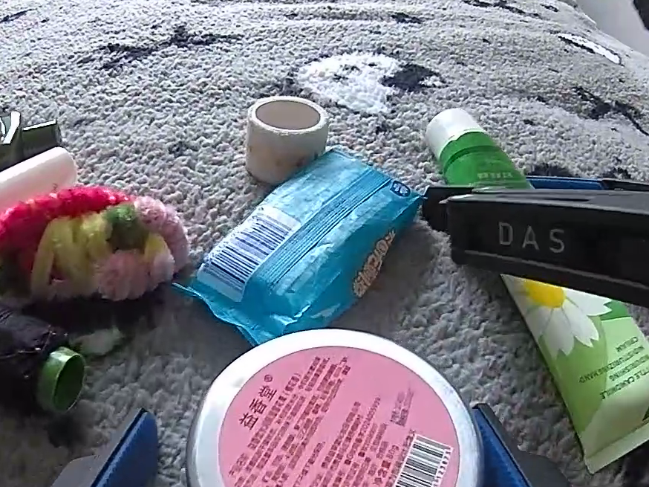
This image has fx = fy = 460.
- Drawing a vertical line through the blue snack packet at pixel x=305, y=252, how many of the tube and the blue snack packet at pixel x=305, y=252 lie strictly to its left in the picture: none or one?
A. none
B. one
- A. none
- Would tapping the tube from the left move it closer to the middle of the image?
A. yes
B. no
- B. no
